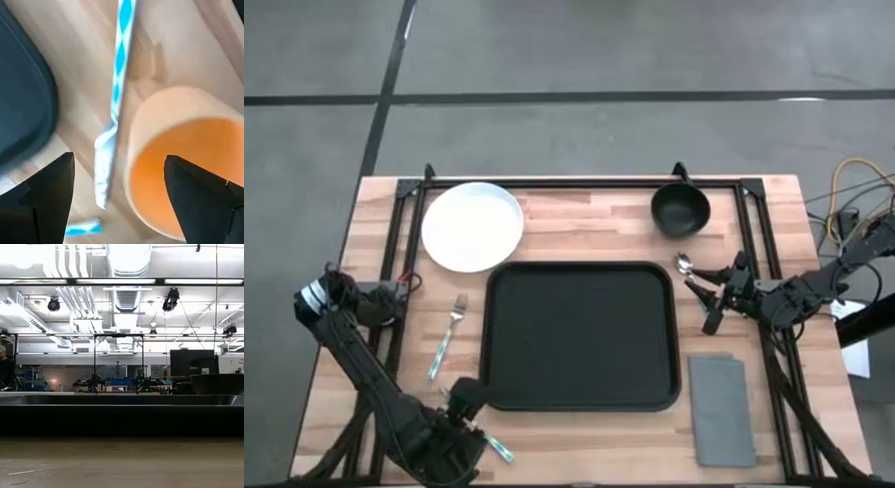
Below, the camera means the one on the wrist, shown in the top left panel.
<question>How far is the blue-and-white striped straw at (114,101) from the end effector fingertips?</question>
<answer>10.0cm.</answer>
